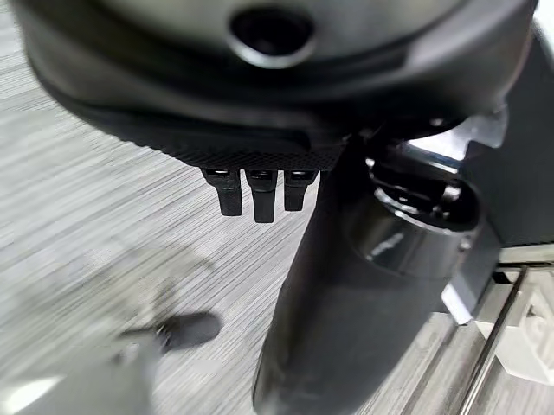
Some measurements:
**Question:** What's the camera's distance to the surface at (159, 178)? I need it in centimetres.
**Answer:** 59.3cm

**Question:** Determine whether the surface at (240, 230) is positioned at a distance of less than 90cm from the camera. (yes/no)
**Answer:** yes

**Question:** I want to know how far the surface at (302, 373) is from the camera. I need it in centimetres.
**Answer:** 7.2cm

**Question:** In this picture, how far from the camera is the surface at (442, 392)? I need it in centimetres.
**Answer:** 85.6cm

